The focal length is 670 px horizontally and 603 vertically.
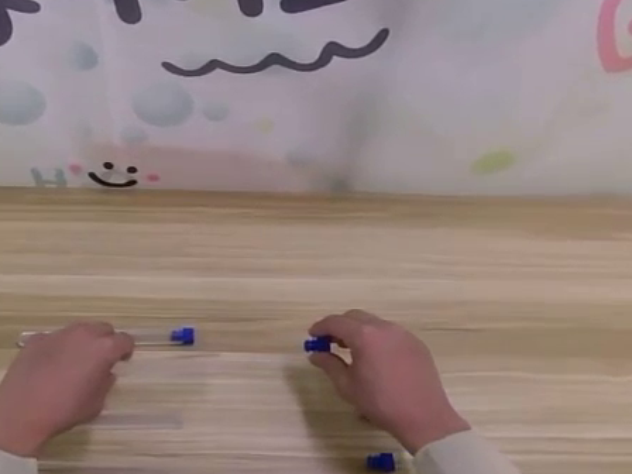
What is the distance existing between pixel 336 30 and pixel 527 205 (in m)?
0.36

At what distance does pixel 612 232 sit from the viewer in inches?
31.35

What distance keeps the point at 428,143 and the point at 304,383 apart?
29.8 cm

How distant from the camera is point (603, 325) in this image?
0.71 meters

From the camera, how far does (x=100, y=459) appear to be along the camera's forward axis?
543 mm

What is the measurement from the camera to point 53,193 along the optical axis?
72.0 cm

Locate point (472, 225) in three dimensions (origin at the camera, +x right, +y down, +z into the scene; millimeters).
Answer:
(167, -16, 773)

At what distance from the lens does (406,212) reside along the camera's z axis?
77.2 cm

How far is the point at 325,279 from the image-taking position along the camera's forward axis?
0.69 metres

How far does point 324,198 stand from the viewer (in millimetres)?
783

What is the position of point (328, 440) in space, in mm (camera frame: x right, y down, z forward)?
(8, 186, 585)

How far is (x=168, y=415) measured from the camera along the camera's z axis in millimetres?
578

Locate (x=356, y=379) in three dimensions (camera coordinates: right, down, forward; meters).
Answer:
(0.027, 0.114, 0.510)

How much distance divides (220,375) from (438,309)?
22.3 centimetres

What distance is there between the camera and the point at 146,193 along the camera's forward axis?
736 millimetres
